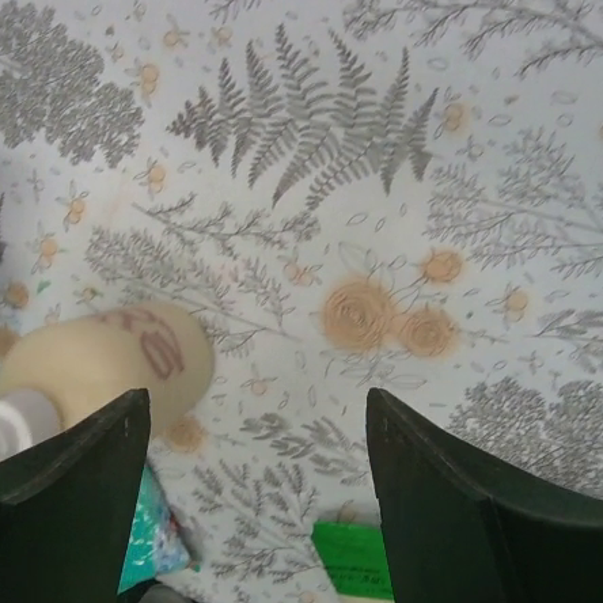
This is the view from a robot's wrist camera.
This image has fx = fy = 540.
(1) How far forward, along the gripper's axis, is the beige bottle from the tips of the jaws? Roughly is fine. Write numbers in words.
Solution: sixty millimetres
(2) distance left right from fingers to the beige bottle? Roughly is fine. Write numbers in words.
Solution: seventy-seven millimetres left
